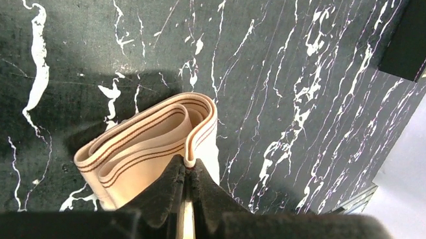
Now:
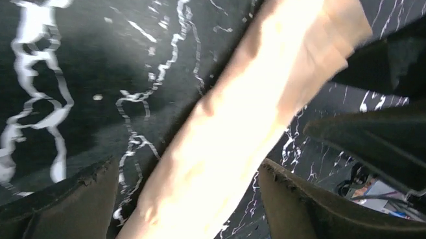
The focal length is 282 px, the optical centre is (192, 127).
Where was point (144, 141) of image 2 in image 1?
hidden
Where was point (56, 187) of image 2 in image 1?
on the gripper
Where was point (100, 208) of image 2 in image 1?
on the gripper
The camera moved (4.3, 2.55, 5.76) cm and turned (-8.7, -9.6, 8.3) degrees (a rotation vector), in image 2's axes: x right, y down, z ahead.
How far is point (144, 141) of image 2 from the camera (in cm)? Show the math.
Same point in image 1: hidden, so can't triangulate
Depth by eye ≈ 17.9 cm
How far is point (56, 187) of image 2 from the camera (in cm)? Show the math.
Same point in image 1: it moves with the camera, so can't triangulate
Depth by eye ≈ 9.7 cm
